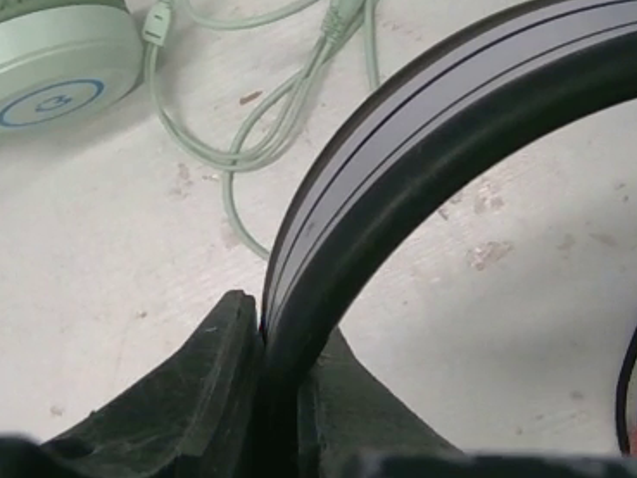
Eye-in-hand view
Prompt: Need depth of the spot at pixel <594, 123> from the camera.
A) 65.5 cm B) 34.1 cm
Response: B)

Prompt: Need depth of the spot at pixel <292, 361> from the camera.
A) 31.5 cm B) 9.9 cm C) 17.7 cm
Response: B)

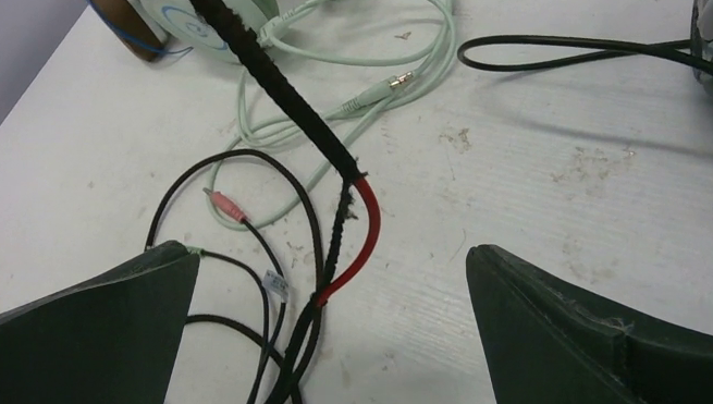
Prompt: Need depth of the spot at pixel <569, 290> from the camera.
A) 7.0 cm B) 4.7 cm C) 10.3 cm
Response: C)

Prompt: Need depth of the spot at pixel <508, 258> from the camera.
A) 4.9 cm B) 7.8 cm C) 12.5 cm
Response: C)

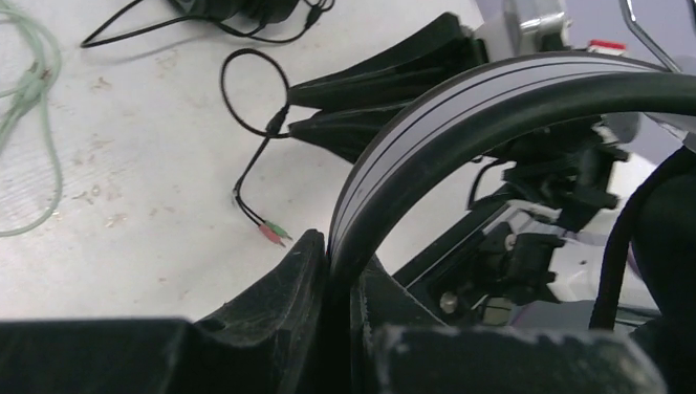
Prompt: Need depth of the spot at pixel <682, 220> from the camera.
A) 61.0 cm B) 133.9 cm C) 27.8 cm D) 12.6 cm
Response: D)

Prompt: Need depth of the spot at pixel <94, 5> from the camera.
A) 71.8 cm B) 45.2 cm
Response: B)

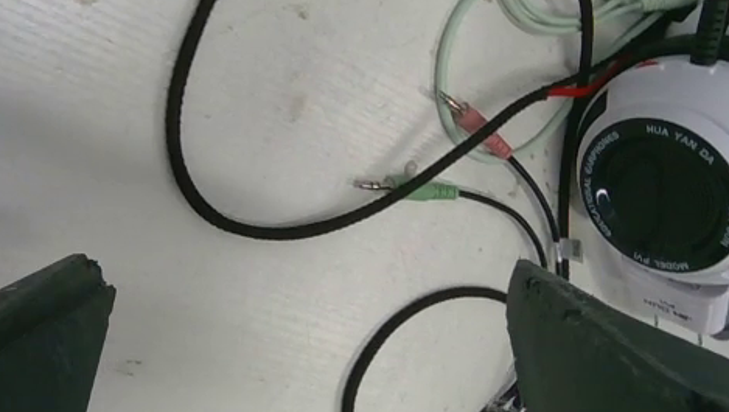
Prompt: Need depth of the spot at pixel <723, 38> from the camera.
A) 26.6 cm B) 46.8 cm
Response: A)

Prompt: Need depth of the spot at pixel <440, 14> from the camera.
A) 25.6 cm B) 12.4 cm
Response: A)

